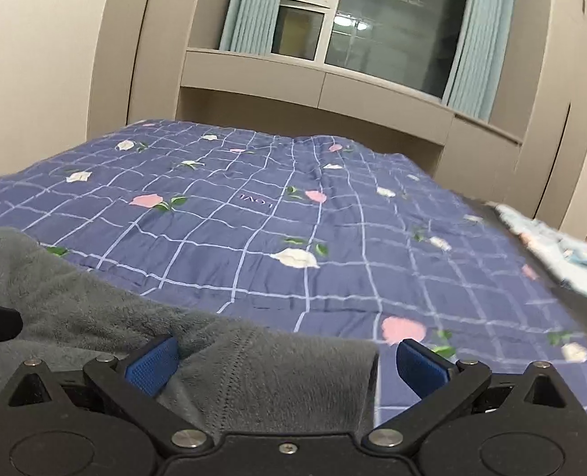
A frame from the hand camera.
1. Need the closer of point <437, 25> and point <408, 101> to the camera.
Point <408, 101>.
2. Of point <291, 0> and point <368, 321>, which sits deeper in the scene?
Point <291, 0>.
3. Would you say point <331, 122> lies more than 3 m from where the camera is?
No.
